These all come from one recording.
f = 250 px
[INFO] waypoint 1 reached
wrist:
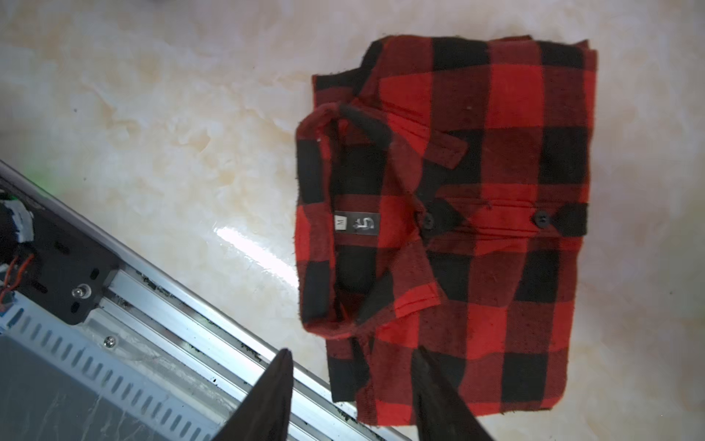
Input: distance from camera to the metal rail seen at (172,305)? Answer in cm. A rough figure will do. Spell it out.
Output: Twenty-four centimetres
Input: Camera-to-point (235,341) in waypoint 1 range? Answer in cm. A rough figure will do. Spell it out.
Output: Twenty-four centimetres
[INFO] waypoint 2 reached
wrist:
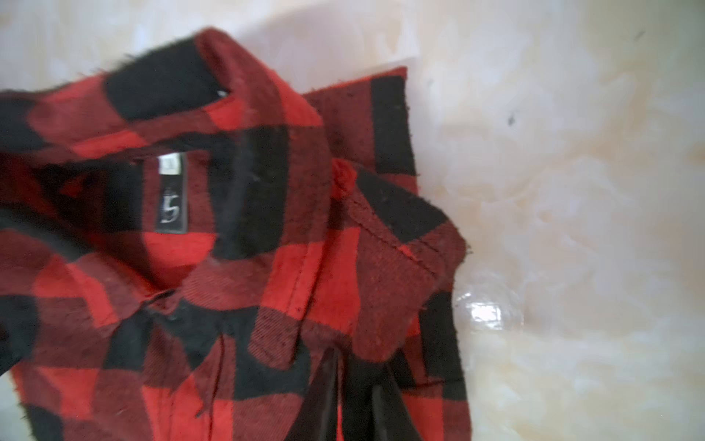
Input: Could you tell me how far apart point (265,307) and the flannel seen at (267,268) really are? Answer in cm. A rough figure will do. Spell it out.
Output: Two centimetres
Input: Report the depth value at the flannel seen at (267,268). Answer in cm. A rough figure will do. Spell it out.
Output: Ten centimetres
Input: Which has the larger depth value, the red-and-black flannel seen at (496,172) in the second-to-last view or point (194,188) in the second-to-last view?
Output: Point (194,188) in the second-to-last view
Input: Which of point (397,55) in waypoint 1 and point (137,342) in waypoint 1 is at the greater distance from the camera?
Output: Point (137,342) in waypoint 1
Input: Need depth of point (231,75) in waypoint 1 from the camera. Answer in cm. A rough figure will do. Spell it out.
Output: Twenty-two centimetres
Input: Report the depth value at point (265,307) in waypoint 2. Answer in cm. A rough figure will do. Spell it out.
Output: Eleven centimetres
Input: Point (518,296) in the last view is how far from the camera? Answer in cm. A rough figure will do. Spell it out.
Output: Twelve centimetres
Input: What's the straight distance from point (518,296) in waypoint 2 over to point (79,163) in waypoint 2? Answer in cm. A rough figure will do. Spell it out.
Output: Twenty-two centimetres
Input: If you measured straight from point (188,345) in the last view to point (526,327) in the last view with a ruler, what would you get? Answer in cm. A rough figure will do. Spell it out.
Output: Seventeen centimetres
